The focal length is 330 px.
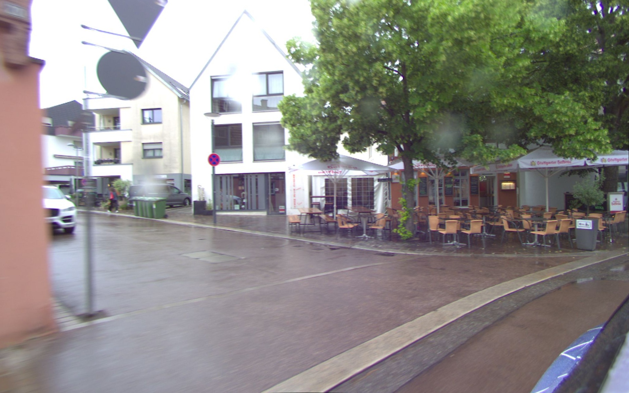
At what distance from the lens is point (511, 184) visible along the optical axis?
16773 millimetres

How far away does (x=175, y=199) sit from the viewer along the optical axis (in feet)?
79.3

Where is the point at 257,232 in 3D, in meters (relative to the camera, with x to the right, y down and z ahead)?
(-1.93, 1.42, 11.99)

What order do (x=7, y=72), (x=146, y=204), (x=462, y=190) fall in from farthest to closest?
(x=462, y=190) > (x=146, y=204) > (x=7, y=72)

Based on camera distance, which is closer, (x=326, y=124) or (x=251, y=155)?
(x=326, y=124)

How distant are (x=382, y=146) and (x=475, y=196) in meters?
10.2

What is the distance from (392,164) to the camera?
14362 millimetres

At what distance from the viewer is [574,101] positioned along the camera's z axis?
808 cm

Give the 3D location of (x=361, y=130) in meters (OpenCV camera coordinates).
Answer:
(1.60, -1.86, 10.04)

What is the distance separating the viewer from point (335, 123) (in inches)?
415

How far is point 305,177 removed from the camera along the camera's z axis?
18256 mm

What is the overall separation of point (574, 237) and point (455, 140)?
183 inches

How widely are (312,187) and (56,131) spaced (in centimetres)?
4233

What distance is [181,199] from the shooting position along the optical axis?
81.0 feet

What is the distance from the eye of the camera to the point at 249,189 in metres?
18.8

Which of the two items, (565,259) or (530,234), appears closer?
(565,259)

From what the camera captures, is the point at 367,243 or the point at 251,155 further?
the point at 251,155

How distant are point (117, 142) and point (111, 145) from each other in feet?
3.87

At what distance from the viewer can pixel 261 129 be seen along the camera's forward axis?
895 inches

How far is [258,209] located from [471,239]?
12.5m

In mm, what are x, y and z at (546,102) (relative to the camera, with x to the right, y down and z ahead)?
(6108, -2246, 8398)

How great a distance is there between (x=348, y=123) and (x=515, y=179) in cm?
1188

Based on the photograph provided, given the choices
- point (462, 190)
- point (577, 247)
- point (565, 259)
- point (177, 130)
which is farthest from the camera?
point (177, 130)
